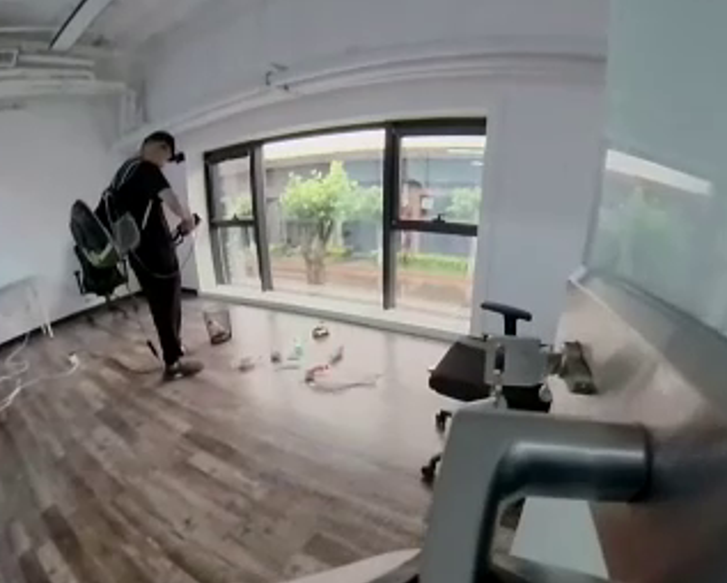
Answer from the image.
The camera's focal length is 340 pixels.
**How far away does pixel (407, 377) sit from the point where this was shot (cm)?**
Estimated at 226.2 centimetres.

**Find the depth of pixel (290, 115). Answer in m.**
Somewhere near 3.436 metres.

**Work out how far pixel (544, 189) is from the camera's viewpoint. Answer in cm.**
It's roughly 221.3 centimetres from the lens.

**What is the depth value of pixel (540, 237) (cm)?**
Around 228.9 centimetres.

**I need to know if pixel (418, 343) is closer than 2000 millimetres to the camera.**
No.

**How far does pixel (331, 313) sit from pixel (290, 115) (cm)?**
Around 198.1 centimetres, point to point.

